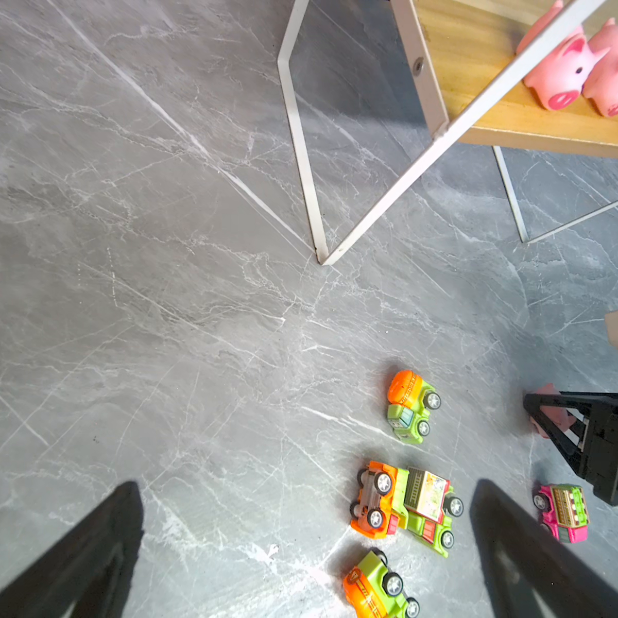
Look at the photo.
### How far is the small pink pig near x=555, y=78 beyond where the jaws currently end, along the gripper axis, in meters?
Approx. 0.15 m.

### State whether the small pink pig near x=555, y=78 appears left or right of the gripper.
Right.

